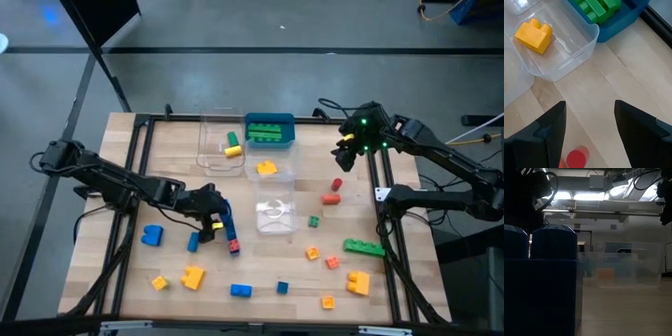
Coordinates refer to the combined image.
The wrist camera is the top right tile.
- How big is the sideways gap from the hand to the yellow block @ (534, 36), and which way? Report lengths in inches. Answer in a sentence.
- The TCP must translate sideways to align with the yellow block @ (534, 36), by 3.8 in left.
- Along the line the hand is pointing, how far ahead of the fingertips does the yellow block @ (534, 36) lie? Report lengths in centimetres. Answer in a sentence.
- The approach depth from the fingertips to the yellow block @ (534, 36) is about 23.0 cm.
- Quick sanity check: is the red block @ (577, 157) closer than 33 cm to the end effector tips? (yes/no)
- yes
